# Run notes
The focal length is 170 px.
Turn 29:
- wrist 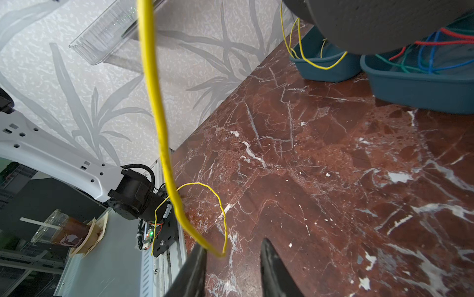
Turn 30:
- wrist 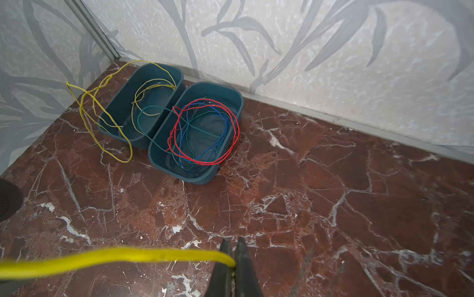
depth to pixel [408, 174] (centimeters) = 35
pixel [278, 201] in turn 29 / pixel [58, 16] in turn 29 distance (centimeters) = 71
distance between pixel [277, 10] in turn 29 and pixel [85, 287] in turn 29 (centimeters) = 108
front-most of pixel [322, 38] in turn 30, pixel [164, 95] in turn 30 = pixel [322, 38] in turn 30
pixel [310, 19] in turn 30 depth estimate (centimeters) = 32
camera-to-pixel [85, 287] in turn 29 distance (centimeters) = 48
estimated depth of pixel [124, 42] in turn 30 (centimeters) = 61
